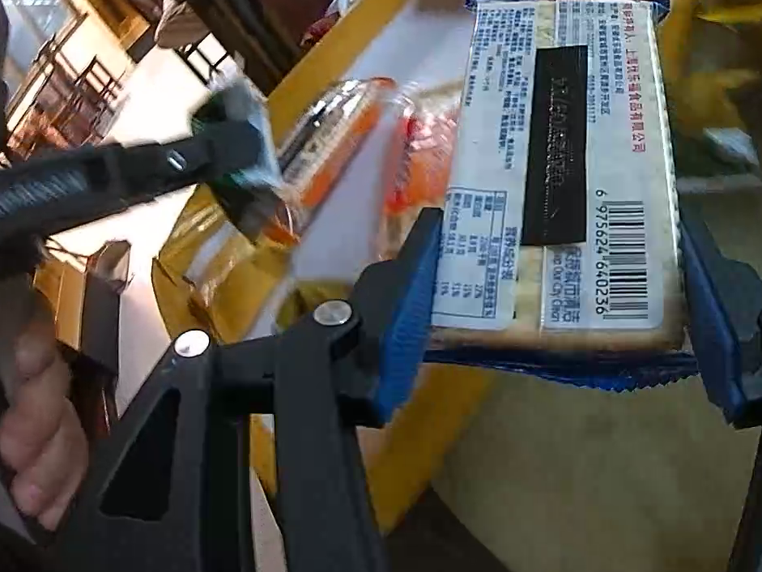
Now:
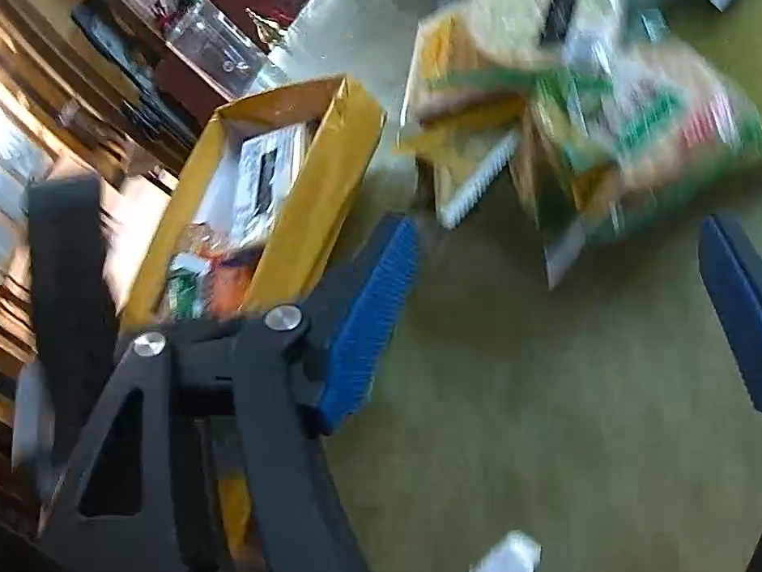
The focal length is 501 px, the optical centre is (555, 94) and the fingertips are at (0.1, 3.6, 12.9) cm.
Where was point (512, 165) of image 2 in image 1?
out of view
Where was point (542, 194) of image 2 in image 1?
out of view
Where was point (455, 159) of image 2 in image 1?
out of view
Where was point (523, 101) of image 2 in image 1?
out of view
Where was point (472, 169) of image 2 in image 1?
out of view
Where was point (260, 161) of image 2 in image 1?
[513, 12]
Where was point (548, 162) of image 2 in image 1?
out of view
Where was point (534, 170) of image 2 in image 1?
out of view
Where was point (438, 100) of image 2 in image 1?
out of view
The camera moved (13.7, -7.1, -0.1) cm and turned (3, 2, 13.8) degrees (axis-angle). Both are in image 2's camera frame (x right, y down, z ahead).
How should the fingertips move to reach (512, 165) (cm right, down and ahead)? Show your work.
Same point in image 1: out of view, so can't triangulate
Estimated depth ≈ 19.4 cm
Right of the camera = (x − centre x) × depth / focal length = (512 − 555) × 19.4 / 501 = -1.7 cm
Down from the camera = (y − centre y) × depth / focal length = (165 − 94) × 19.4 / 501 = 2.7 cm
From the fingertips = (right, down, depth) − fingertips = (-1.7, 2.7, 19.4) − (0.1, 3.6, 12.9) = (-1.8, -0.9, 6.5) cm
Between the fingers? no
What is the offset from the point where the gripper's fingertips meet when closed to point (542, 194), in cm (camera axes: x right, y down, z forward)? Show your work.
Same point in image 1: out of view, so can't triangulate
Estimated depth ≈ 17.0 cm
Right of the camera = (x − centre x) × depth / focal length = (542 − 555) × 17.0 / 501 = -0.4 cm
Down from the camera = (y − centre y) × depth / focal length = (194 − 94) × 17.0 / 501 = 3.4 cm
From the fingertips = (right, down, depth) − fingertips = (-0.4, 3.4, 17.0) − (0.1, 3.6, 12.9) = (-0.5, -0.2, 4.1) cm
Between the fingers? no
